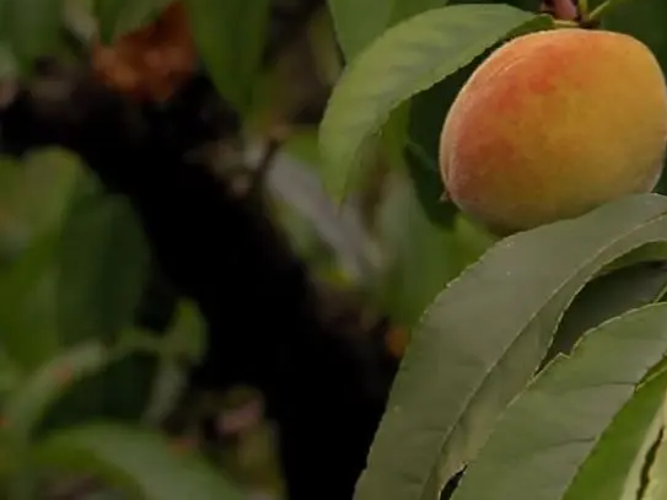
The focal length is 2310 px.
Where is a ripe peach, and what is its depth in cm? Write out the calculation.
Pixel: (555, 129)
Endpoints: (445, 183), (661, 75)
Apparent size = √((661 − 445)² + (183 − 75)²) = 241 px
Real size ≈ 6.0 cm
Distance = focal length × real size / apparent size = 2310 × 6.0 / 241 = 57.5 cm
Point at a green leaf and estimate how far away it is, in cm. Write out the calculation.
Pixel: (405, 74)
Endpoints: (319, 145), (504, 5)
Apparent size = √((504 − 319)² + (145 − 5)²) = 232 px
Real size ≈ 5.9 cm
Distance = focal length × real size / apparent size = 2310 × 5.9 / 232 = 58.7 cm
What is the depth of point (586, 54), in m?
0.580
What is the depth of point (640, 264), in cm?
55.3
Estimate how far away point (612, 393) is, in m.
0.496
